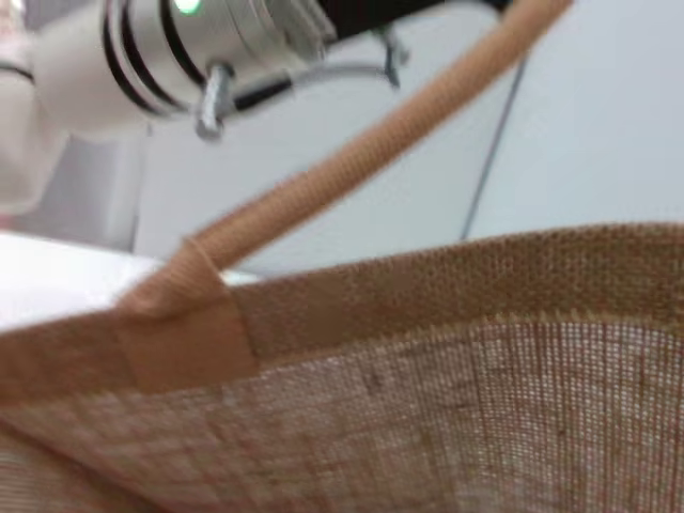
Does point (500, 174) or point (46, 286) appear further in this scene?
point (500, 174)

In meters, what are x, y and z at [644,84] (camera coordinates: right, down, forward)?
(0.283, -0.166, 0.626)

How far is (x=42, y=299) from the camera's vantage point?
564mm

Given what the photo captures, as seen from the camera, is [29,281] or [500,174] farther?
[500,174]

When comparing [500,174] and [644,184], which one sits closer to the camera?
[644,184]

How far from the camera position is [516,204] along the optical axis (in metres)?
0.801

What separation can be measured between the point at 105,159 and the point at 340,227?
28.7cm

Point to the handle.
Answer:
(353, 160)

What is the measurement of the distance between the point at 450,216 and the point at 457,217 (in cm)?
1.1

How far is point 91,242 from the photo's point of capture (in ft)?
2.451

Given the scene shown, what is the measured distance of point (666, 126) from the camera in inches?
23.41

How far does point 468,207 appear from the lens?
0.860 metres

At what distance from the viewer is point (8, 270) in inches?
23.50

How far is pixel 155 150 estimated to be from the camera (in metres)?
0.717

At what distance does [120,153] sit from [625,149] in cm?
52.5

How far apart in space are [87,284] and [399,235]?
1.307ft

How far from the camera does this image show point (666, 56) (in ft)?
1.983

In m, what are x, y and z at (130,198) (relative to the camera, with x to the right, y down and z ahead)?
(-0.245, -0.067, 0.730)
